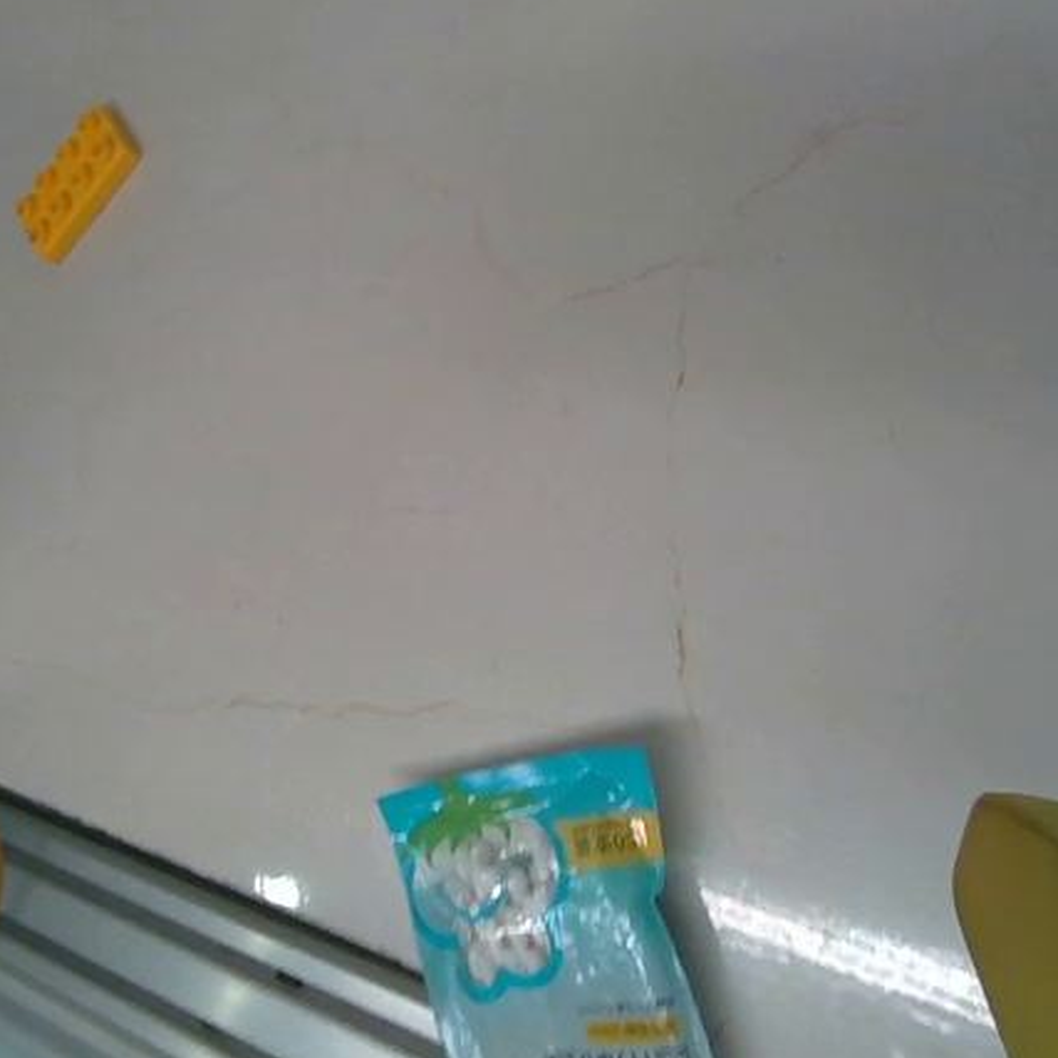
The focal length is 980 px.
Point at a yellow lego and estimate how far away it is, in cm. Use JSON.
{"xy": [90, 167], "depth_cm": 40.5}
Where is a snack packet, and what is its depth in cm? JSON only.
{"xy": [531, 861], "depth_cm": 27.6}
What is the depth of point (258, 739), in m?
0.349
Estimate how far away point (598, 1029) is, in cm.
26.2
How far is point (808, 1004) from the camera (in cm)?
25.0
